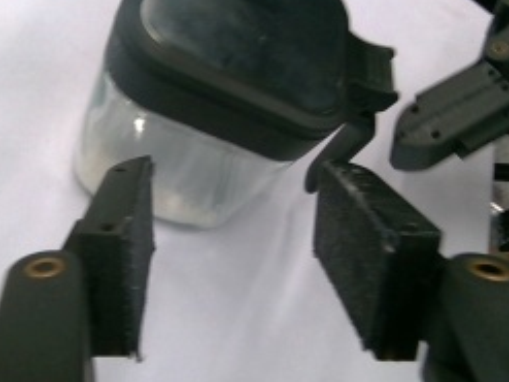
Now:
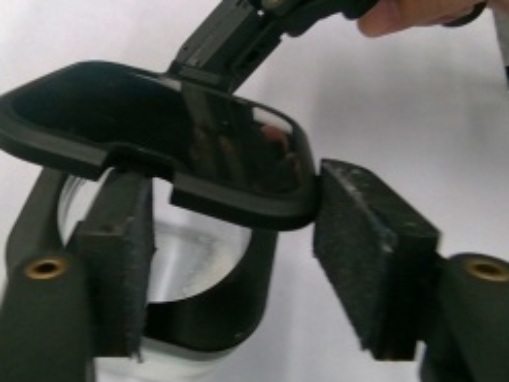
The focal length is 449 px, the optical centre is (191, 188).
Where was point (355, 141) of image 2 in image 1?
hidden
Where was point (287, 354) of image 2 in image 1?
[276, 189]
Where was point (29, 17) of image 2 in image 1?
out of view
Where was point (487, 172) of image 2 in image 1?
hidden
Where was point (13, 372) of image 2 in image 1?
on the gripper
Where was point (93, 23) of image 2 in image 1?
out of view
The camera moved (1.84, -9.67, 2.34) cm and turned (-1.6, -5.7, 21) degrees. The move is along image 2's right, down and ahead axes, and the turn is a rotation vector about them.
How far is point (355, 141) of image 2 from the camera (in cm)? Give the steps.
Same point in image 1: hidden, so can't triangulate
Estimated depth ≈ 25.4 cm
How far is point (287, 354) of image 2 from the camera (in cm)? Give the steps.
Same point in image 1: (276, 189)
Lens distortion: small
Corrected for the turn = (276, 189) rotated by (1.6, 5.7, -21) degrees = (315, 137)
Parallax in y = 137 − 354 = -217 px
Pixels from centre = 137 − 188 = -51 px
Depth = (focal length × move down − pixels from centre × move ahead) / parallax = (449 × (-9.67) − (-51) × 2.34) / (-217) = (-4341.83 − (-119.34)) / (-217) = -4222.49 / (-217) = 19.5 cm
